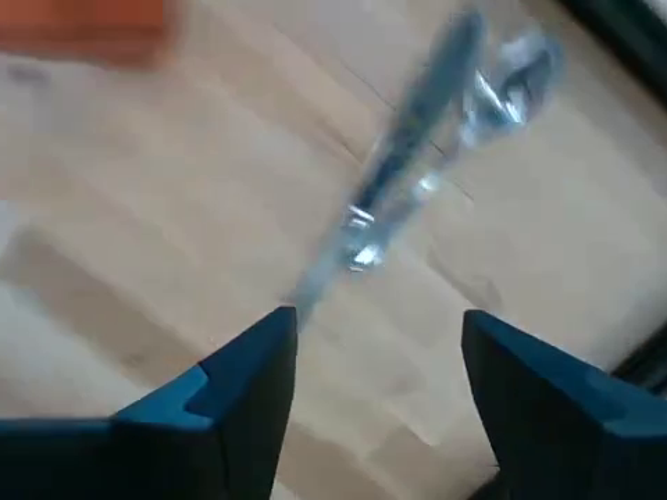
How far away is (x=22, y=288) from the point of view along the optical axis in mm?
266

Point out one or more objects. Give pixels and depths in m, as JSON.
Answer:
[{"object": "cutlery", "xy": [424, 154], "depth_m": 0.242}]

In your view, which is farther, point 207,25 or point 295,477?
point 295,477

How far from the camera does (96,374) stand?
27.8 centimetres

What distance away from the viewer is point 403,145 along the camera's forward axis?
241 millimetres

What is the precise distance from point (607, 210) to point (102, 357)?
308mm

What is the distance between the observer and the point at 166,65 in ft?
0.77

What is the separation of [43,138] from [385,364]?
0.23 metres

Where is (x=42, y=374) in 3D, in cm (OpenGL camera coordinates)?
(-18.0, -7.7, -27.9)

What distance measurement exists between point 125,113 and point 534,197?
0.741 feet

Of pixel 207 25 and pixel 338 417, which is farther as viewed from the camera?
pixel 338 417

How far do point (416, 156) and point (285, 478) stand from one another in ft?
0.72

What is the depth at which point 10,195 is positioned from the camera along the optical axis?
9.96 inches

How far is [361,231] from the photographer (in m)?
0.25

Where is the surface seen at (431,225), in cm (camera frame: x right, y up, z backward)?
(5.5, 1.4, -25.2)

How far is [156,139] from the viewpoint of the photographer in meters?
0.24

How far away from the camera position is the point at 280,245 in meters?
0.26
